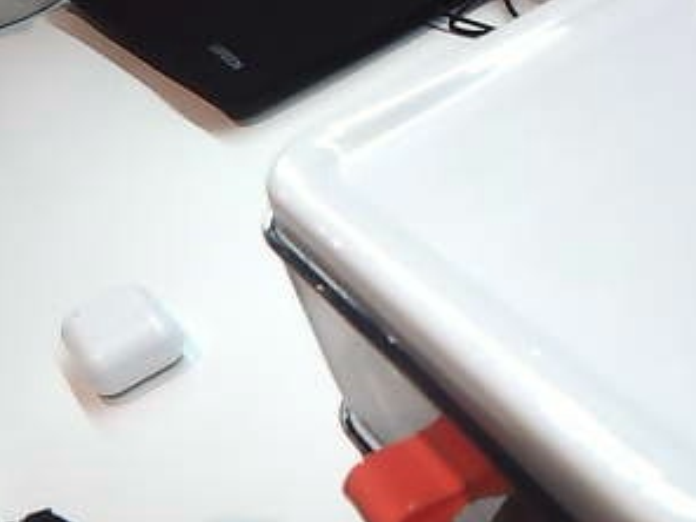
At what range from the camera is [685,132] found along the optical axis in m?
0.17

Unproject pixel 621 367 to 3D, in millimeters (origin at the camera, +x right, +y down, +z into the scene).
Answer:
(33, 13, 129)

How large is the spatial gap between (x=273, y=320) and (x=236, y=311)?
0.02m

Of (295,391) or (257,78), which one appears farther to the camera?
(257,78)

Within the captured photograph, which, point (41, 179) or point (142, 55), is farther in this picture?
point (142, 55)

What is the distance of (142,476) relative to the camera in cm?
38.6

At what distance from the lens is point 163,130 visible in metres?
0.63

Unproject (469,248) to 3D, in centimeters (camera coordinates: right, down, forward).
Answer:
(1.8, -0.2, 15.9)

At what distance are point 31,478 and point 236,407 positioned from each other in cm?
8.3

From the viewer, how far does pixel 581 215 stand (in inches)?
6.21

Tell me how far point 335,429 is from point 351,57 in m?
0.29

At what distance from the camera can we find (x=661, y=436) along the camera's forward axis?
0.12 m

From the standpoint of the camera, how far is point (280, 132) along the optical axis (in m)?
0.58

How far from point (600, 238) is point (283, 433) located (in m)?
0.25

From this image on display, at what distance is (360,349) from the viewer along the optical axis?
0.18 metres

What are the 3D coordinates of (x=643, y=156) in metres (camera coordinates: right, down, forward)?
(0.045, -0.016, 0.166)

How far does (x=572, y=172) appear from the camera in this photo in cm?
16.8

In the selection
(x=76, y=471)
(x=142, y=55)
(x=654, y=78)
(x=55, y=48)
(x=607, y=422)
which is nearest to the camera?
(x=607, y=422)

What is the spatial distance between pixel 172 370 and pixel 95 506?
73 millimetres

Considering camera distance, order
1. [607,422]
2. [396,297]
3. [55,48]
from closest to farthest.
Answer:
[607,422], [396,297], [55,48]

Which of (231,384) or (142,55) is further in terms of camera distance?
(142,55)

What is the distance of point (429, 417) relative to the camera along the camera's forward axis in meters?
0.16

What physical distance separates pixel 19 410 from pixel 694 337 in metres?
0.36
